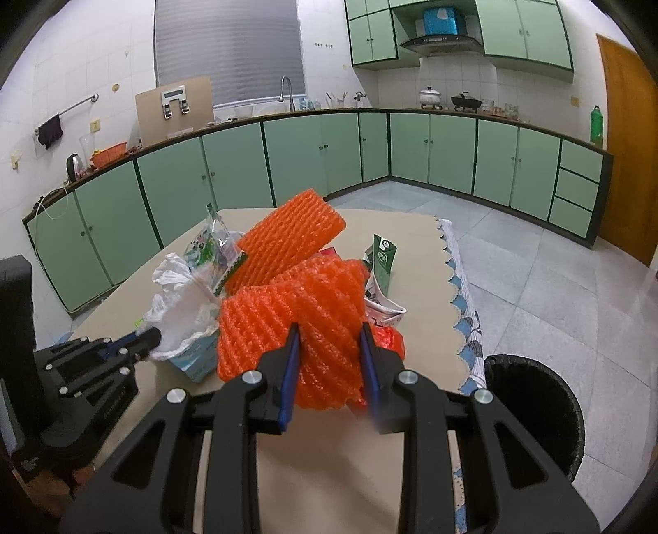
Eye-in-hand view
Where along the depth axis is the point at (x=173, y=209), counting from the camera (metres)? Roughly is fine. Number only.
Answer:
1.28
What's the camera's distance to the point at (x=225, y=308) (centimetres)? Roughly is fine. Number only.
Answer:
15
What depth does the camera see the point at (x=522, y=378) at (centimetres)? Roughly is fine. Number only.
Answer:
36
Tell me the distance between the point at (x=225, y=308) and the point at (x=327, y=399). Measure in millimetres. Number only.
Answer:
84
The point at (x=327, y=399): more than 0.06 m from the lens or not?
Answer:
yes
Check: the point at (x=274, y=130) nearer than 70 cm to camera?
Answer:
no
